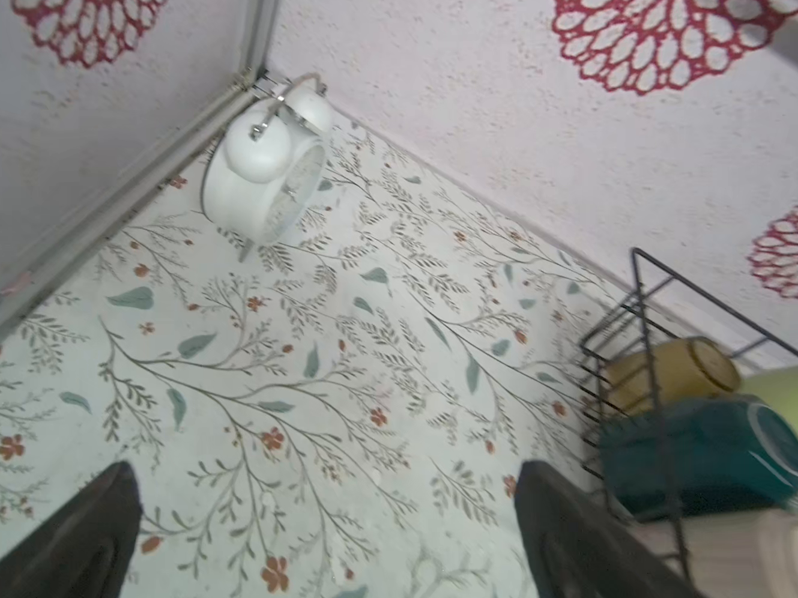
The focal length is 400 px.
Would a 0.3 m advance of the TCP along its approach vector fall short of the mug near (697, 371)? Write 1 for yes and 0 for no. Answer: 0
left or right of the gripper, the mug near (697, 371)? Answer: Right.
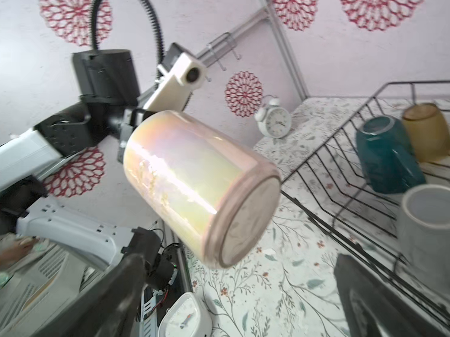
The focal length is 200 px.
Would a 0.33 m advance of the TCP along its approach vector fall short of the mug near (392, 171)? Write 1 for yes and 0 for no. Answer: 0
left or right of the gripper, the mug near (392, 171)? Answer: Right.
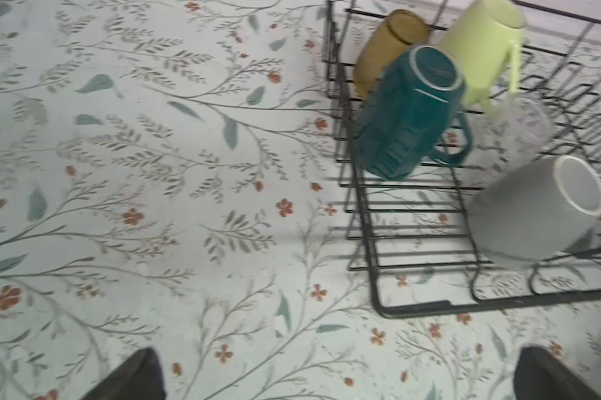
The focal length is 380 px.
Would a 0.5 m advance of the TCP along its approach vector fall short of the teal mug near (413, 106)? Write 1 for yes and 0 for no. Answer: 0
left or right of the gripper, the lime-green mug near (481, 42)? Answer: Right.
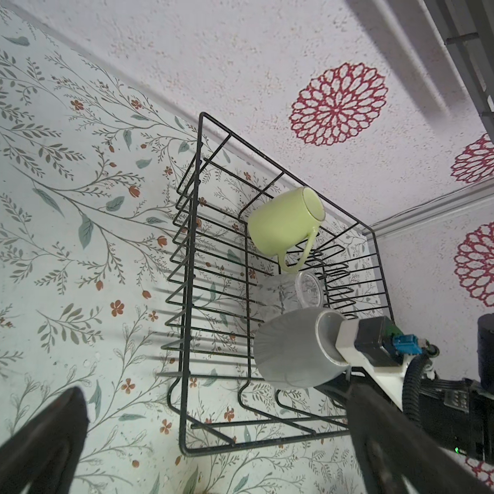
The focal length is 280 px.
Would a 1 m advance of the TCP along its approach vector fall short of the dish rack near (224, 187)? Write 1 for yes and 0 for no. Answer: 0
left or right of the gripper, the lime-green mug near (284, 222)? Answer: Right.
